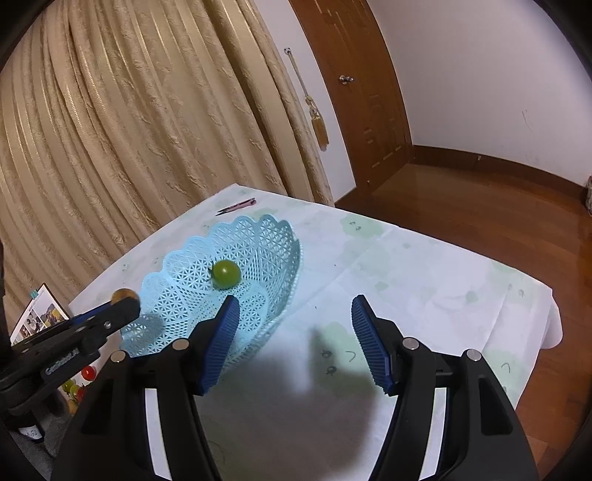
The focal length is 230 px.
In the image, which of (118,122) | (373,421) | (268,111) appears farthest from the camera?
(268,111)

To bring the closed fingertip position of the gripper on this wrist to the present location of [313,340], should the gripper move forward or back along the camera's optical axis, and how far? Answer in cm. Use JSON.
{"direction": "forward", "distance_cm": 4.5}

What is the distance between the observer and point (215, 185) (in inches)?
38.59

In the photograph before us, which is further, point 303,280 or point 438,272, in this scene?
point 303,280

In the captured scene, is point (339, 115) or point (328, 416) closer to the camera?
point (328, 416)

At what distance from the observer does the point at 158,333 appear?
0.206 metres

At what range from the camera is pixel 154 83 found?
23.19 inches

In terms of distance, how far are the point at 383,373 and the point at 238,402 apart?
137 mm

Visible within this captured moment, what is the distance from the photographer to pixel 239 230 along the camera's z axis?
0.283 m

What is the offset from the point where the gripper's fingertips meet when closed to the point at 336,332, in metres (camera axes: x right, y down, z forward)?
(0.035, 0.036, 0.044)

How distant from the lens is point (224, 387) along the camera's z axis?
16.0 cm

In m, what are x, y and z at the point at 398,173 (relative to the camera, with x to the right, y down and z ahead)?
(1.045, -0.682, 2.012)

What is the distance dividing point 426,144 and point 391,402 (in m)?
2.507

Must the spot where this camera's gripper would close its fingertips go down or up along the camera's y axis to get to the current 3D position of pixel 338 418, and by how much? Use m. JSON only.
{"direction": "down", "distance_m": 0.081}

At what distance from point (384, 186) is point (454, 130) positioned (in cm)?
96.0

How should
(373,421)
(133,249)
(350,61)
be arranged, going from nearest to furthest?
1. (373,421)
2. (133,249)
3. (350,61)

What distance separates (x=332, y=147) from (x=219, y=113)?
0.814 m

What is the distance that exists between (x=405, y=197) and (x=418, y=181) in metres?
0.310

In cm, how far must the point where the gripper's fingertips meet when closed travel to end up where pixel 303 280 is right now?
10.6

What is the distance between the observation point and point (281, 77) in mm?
880

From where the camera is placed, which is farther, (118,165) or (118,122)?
(118,165)

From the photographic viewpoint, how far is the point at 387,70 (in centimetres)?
153.6

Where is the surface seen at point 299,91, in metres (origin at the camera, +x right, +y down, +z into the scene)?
(0.037, -0.889, 1.128)

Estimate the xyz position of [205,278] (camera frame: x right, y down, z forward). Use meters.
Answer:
(-0.114, 0.046, 0.280)

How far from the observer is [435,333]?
0.447ft

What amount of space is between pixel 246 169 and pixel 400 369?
1078mm

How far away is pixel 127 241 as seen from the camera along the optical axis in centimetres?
76.8
